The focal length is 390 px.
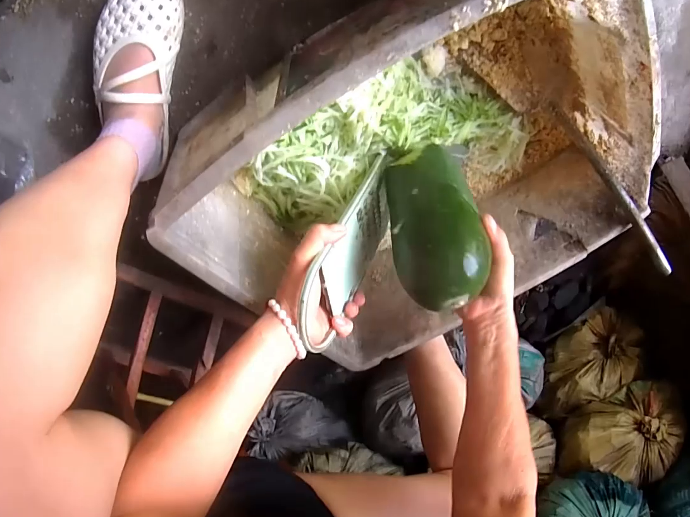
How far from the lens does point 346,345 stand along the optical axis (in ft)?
1.700

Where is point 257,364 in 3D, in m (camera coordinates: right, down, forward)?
(-0.071, 0.085, 0.299)

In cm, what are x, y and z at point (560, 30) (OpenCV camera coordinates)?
(26.5, -28.6, 36.4)

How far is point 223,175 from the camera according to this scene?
0.266 m

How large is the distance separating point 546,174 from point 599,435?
0.624m

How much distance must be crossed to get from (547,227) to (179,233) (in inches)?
17.93

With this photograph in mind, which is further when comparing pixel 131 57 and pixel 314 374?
pixel 314 374

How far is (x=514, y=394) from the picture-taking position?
0.346 metres

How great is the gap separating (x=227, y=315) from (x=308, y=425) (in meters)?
0.421

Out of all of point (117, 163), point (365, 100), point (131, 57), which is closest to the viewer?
point (117, 163)

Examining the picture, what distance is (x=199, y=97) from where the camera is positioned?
0.386 m

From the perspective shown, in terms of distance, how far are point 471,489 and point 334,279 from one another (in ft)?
0.796

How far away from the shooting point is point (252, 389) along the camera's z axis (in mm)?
295

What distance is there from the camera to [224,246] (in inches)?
14.35

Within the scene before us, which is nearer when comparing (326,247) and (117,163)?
(117,163)

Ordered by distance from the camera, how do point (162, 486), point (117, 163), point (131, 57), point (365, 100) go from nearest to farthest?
point (162, 486) → point (117, 163) → point (131, 57) → point (365, 100)

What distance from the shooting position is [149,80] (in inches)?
12.29

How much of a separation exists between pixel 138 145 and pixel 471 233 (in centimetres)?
31.5

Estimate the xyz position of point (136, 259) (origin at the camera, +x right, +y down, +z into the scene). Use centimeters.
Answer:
(-31.1, -0.3, 52.2)

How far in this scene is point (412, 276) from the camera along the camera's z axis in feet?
1.219

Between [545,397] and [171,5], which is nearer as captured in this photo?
[171,5]

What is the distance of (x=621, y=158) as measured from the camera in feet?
1.341

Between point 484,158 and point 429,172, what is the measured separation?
0.166 meters
